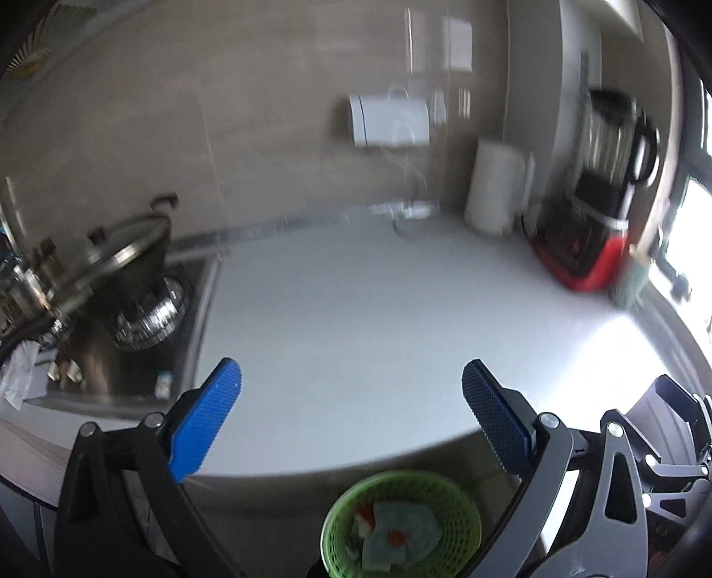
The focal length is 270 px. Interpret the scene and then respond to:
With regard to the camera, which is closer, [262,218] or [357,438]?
[357,438]

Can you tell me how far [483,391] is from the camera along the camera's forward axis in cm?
9.0

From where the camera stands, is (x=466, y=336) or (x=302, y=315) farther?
(x=302, y=315)

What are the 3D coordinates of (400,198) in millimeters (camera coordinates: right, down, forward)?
(136, -252, 721)

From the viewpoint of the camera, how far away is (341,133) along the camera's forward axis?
0.579 metres

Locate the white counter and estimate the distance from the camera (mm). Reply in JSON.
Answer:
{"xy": [356, 311], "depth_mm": 472}

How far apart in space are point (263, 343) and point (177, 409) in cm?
36.3

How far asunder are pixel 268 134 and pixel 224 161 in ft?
0.407

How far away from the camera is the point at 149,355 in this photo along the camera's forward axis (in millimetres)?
385

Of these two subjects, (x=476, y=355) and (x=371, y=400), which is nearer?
(x=371, y=400)

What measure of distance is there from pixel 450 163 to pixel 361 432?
69.7 cm

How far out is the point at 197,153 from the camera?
525 millimetres

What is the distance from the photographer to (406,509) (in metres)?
0.453

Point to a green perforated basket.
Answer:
(463,525)

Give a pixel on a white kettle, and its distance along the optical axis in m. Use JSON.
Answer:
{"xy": [494, 196], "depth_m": 0.587}

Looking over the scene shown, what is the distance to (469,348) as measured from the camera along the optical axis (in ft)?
1.313

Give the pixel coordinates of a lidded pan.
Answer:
[111,258]

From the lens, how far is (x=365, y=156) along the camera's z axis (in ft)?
2.058

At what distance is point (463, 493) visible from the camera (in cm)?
34.2

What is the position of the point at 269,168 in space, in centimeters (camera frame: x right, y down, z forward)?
(-19.8, -29.3, 60.0)
